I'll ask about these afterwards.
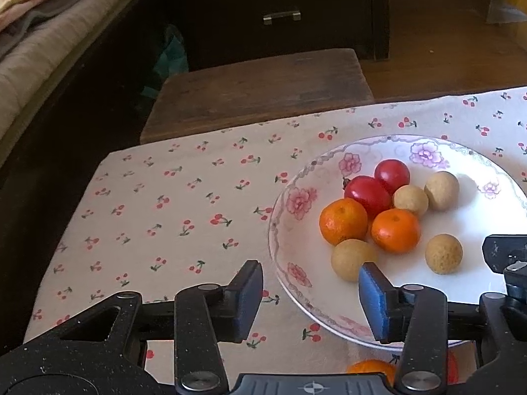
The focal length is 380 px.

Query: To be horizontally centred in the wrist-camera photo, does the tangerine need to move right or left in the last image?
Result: left
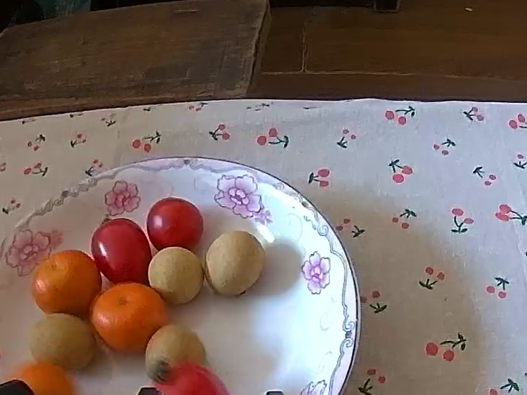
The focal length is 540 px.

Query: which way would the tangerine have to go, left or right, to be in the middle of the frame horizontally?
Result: right
